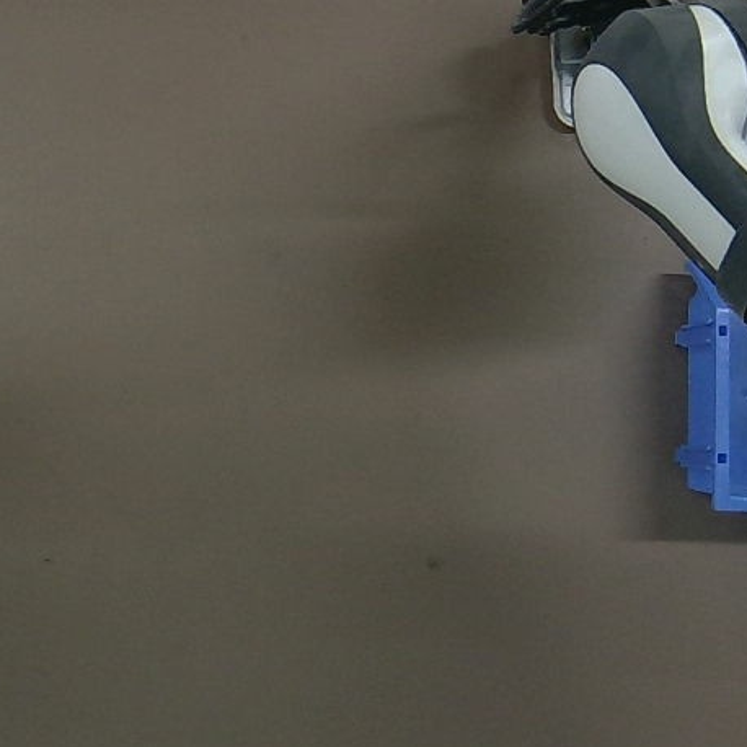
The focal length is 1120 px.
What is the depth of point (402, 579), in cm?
83.8
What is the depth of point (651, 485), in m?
0.84
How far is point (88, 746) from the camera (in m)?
0.82
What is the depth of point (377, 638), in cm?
83.5
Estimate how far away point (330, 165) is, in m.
0.87
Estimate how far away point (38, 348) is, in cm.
84.7
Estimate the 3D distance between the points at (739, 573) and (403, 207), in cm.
37.3
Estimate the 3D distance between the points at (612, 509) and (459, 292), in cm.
19.9
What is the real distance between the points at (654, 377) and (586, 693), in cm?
24.2
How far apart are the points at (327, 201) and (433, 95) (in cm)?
11.9
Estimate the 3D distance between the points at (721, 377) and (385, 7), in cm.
37.4
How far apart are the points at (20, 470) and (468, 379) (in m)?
0.35
